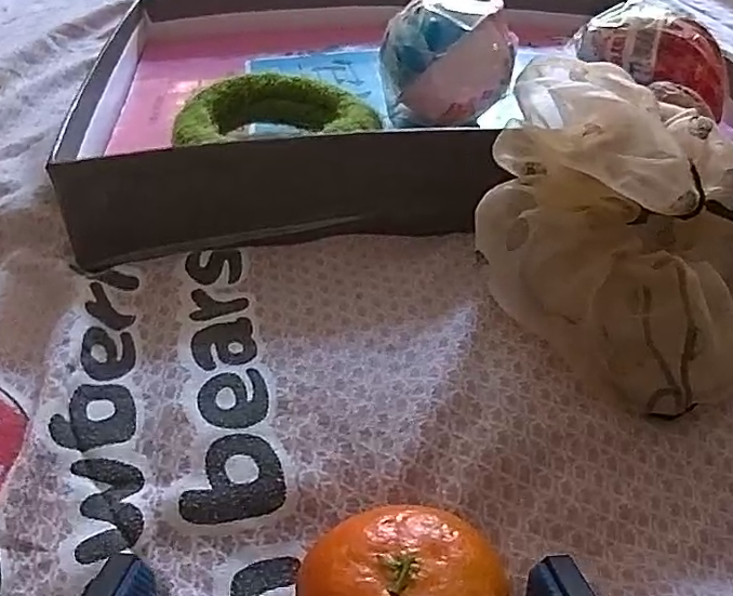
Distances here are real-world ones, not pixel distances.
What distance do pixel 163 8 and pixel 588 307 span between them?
1.039 ft

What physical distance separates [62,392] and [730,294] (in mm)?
166

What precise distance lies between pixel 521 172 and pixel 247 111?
12.6 centimetres

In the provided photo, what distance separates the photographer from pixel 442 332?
16.7cm

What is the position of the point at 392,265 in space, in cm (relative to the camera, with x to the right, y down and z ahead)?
(0.8, -0.9, 19.2)

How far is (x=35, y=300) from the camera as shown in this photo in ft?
0.59

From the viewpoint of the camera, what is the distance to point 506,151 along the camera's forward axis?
0.534 feet

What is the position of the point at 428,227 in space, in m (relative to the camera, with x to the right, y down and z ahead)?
(0.020, -0.022, 0.210)

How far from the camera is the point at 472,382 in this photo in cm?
15.6

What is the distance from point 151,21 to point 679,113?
300 millimetres

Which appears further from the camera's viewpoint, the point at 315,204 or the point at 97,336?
the point at 315,204

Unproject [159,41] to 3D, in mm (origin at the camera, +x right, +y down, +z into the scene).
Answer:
(-117, -152, 356)

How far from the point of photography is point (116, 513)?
0.412 feet

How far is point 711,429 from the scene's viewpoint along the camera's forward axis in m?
0.15

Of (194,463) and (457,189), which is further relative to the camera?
(457,189)

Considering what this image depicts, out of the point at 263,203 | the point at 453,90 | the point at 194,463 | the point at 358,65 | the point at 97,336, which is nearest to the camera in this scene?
the point at 194,463

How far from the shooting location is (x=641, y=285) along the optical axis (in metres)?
0.15

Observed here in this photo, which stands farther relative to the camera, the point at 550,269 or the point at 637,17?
the point at 637,17

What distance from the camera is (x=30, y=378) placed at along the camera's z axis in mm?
154

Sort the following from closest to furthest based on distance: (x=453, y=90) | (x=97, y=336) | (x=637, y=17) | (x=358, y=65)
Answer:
(x=97, y=336) < (x=453, y=90) < (x=637, y=17) < (x=358, y=65)

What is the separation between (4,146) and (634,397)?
0.27 m

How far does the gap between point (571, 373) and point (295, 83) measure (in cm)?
15.4

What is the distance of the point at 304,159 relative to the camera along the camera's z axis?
190 millimetres
